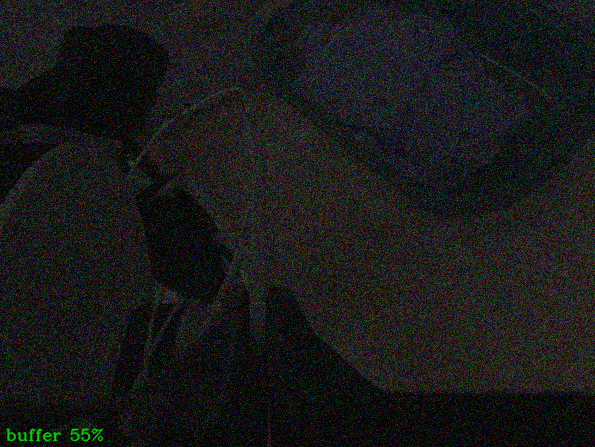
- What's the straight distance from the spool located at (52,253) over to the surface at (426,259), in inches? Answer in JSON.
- {"answer_in": 18.2}
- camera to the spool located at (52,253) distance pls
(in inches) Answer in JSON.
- {"answer_in": 6.1}
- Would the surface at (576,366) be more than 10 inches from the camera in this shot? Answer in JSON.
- {"answer": true}
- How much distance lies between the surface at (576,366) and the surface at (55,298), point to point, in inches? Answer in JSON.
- {"answer_in": 18.7}
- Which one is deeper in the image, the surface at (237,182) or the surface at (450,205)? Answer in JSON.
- {"answer": "surface at (237,182)"}
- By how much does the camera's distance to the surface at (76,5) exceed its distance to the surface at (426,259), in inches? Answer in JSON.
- {"answer_in": 8.6}
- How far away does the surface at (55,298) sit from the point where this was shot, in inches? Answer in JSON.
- {"answer_in": 6.1}
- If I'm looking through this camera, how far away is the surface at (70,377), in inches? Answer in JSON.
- {"answer_in": 6.4}
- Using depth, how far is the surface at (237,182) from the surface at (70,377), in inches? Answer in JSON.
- {"answer_in": 20.4}
